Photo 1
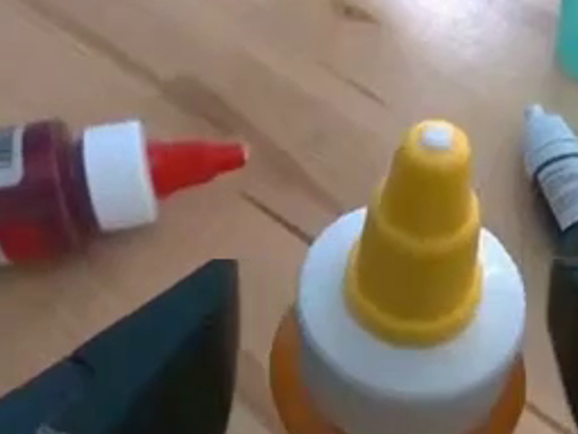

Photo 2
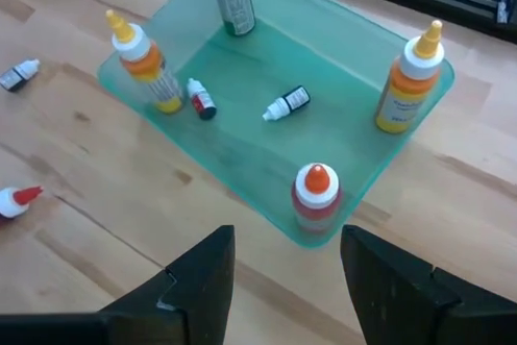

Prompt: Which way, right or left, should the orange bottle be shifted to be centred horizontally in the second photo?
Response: left

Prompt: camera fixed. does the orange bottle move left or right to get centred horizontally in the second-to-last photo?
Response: left

